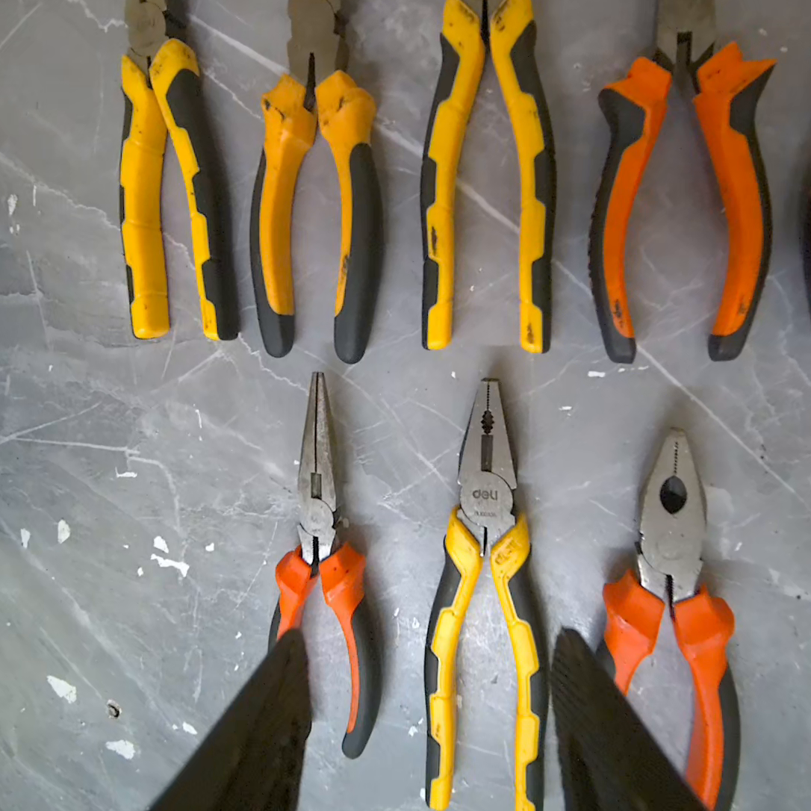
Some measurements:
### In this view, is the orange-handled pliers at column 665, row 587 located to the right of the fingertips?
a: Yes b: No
a: Yes

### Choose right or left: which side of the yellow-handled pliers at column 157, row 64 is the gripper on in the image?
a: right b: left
a: right

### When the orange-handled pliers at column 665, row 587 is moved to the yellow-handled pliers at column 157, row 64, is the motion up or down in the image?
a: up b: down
a: up

